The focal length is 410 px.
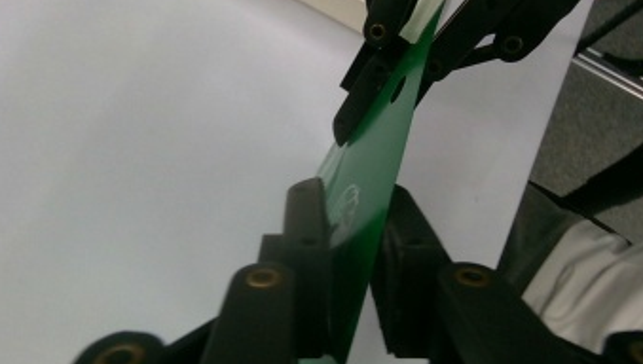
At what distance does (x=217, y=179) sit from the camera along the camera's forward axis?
315 mm

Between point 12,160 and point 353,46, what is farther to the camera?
point 353,46

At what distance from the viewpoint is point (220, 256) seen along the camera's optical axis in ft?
0.989

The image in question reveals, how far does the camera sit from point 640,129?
49.58 inches

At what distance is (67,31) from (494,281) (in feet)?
1.199

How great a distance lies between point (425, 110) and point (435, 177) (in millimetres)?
61

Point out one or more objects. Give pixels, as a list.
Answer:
- thin green pouch (368, 188)

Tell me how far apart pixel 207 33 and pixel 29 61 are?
0.138 m

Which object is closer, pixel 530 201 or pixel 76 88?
pixel 76 88

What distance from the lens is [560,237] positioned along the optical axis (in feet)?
1.569

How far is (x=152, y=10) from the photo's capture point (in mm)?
339

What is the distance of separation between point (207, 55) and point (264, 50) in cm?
4.8

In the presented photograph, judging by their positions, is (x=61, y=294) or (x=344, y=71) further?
(x=344, y=71)

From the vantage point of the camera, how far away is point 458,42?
14.3 cm

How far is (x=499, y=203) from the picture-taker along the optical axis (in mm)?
361

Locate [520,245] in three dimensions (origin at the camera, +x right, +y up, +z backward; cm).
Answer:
(22.1, -7.1, -46.3)

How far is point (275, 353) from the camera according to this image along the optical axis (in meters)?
0.056

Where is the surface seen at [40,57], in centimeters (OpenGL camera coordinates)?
(-21.7, 9.6, -30.9)
